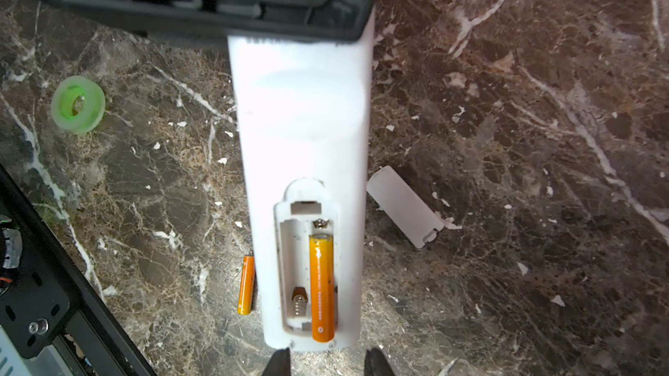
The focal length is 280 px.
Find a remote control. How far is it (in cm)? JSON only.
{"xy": [300, 121], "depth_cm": 9.8}
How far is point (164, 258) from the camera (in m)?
0.245
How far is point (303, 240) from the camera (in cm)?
12.0
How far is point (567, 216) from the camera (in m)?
0.191
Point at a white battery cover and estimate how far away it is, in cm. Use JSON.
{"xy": [403, 207], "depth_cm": 20.5}
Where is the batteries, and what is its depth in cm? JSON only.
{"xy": [322, 288], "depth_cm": 11.7}
